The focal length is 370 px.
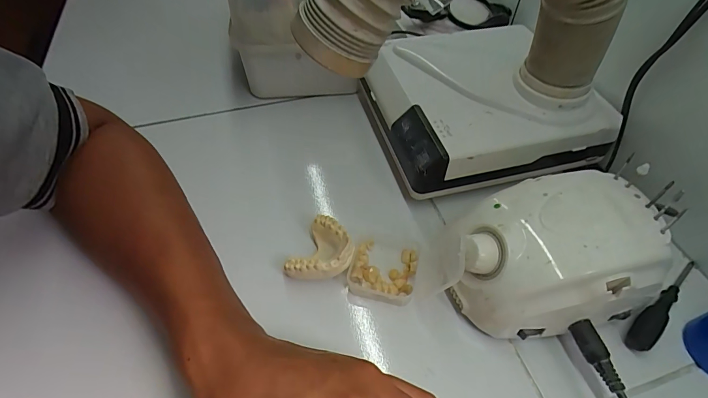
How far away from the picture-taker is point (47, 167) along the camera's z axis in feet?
0.84

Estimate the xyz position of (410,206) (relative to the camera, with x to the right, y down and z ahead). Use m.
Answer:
(0.057, 0.007, 0.366)

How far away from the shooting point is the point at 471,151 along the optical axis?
0.31m

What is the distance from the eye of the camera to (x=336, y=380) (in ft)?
0.66

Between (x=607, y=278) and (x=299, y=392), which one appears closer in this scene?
(x=299, y=392)

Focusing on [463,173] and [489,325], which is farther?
[463,173]

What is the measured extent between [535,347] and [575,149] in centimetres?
18.6

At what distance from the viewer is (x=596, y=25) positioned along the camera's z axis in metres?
0.27

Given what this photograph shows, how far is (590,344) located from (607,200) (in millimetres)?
101

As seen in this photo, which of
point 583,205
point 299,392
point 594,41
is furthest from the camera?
point 594,41

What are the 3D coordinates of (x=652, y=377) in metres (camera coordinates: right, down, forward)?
(0.218, 0.130, 0.259)

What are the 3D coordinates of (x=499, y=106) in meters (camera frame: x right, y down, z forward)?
(0.138, -0.087, 0.345)

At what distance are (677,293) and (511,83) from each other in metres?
0.23

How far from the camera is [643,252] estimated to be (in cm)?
23.6

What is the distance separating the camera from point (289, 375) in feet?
0.66

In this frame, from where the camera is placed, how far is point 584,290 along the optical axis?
235mm

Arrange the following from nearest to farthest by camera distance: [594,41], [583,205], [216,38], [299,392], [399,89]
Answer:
[299,392]
[583,205]
[594,41]
[399,89]
[216,38]

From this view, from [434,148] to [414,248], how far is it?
89 mm

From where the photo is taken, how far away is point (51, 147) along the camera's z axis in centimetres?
25.8

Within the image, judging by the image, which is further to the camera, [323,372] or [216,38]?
[216,38]

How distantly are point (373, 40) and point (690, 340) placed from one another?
0.32m

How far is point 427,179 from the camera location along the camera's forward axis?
1.056 ft

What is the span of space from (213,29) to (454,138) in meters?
0.47
